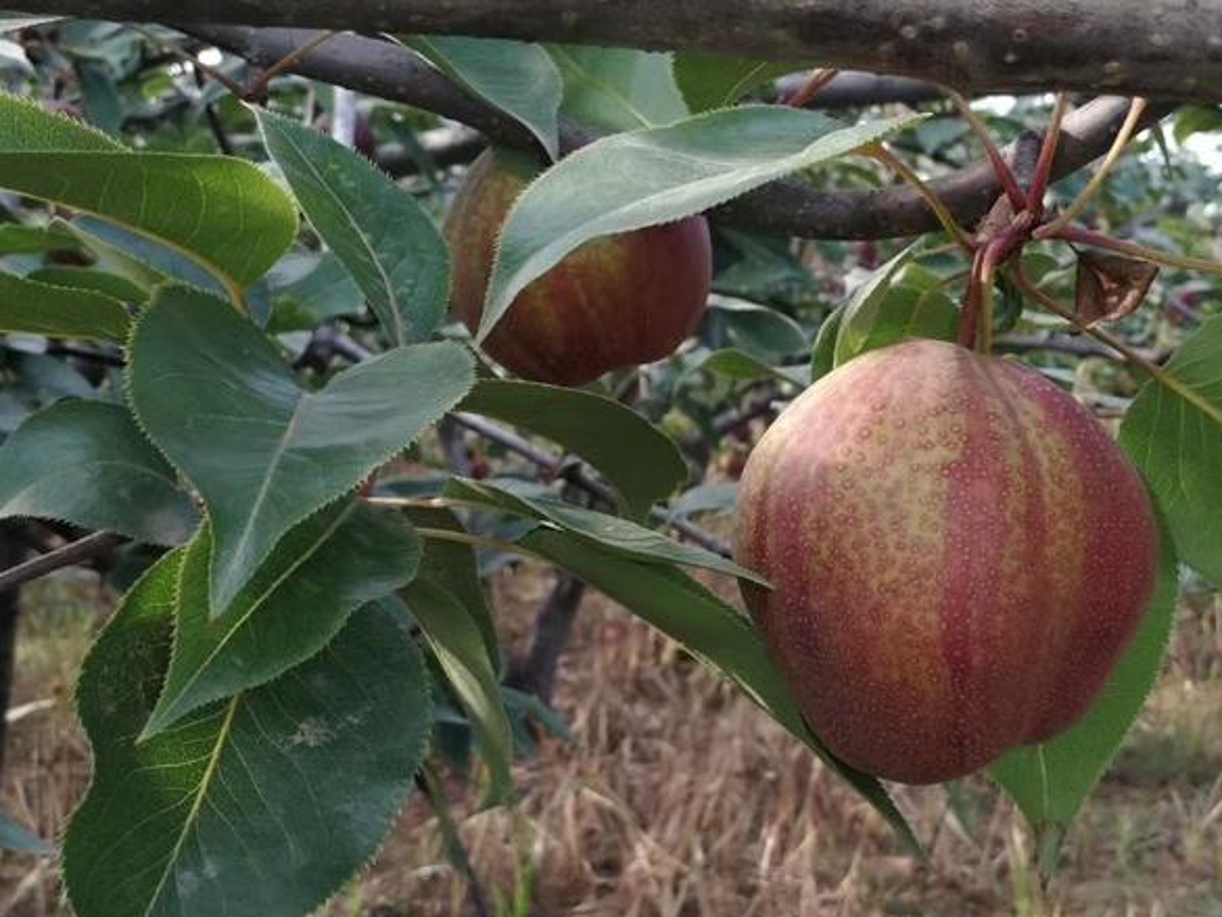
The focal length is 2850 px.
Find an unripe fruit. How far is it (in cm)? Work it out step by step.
Pixel: (941, 560)
Edge pixels: (901, 345), (987, 765)
Span in pixels = sqrt((987 - 901)**2 + (765 - 345)**2) = 429 px
True span ~ 7.9 cm
Depth = focal length * true span / span in pixels = 2850 * 7.9 / 429 = 52.5 cm
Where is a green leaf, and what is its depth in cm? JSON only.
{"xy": [222, 811], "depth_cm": 50.0}
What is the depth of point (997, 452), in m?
0.52
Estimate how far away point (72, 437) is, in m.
0.56
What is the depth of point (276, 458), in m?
0.47
